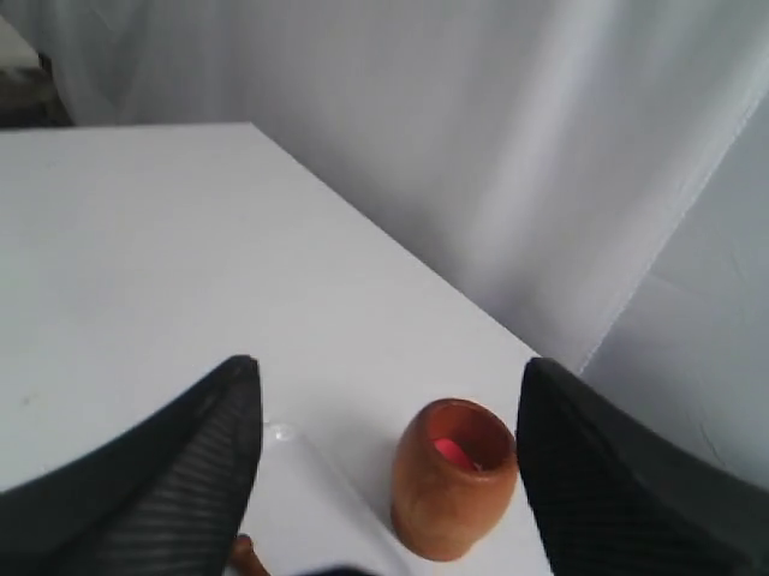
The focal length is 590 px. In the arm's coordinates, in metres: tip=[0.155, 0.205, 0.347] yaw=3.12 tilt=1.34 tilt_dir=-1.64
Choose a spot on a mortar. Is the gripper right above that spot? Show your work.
Mortar: at (455, 481)
Spot straight below the gripper: below the picture
Error right in the picture ≈ 0.121 m
Error up in the picture ≈ 0.205 m
Picture right, in the arm's axes = (cos(yaw), sin(yaw)) = (cos(3.12), sin(3.12)) = (-1.000, 0.022)
Picture up, in the arm's axes = (-sin(yaw), cos(yaw)) = (-0.022, -1.000)
Move = error right × picture right + error up × picture up = 0.121 × (-1.000, 0.022) + 0.205 × (-0.022, -1.000) = (-0.126, -0.202) m
Goal = tip + move = (0.155, 0.205) + (-0.126, -0.202) = (0.029, 0.003) m
Length of the move = √((-0.126)² + (-0.202)²) = 0.238 m
Lined up (within 0.02 m)? 0.238 ≥ 0.02, so no
